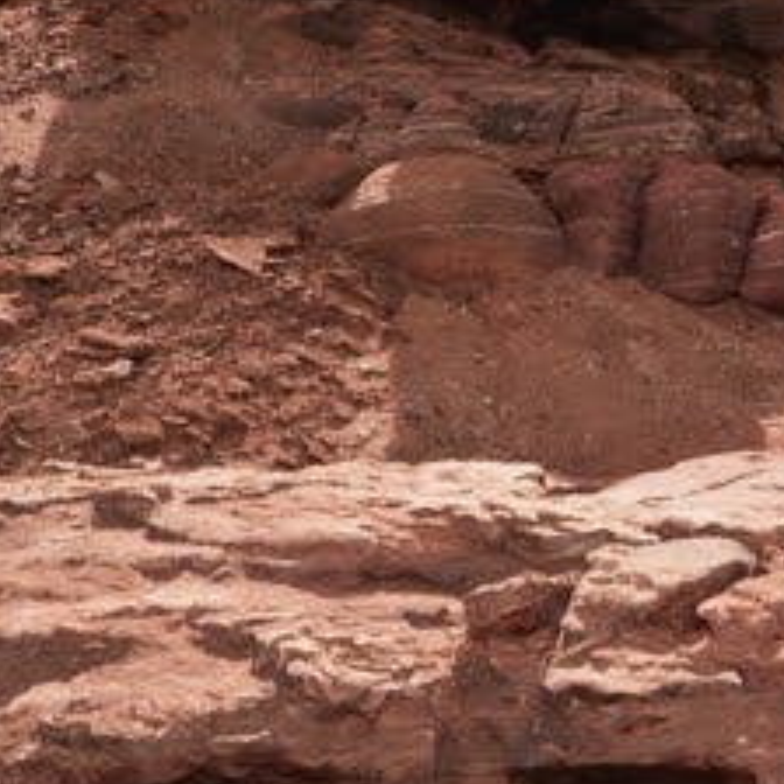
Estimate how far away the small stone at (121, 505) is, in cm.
585.9
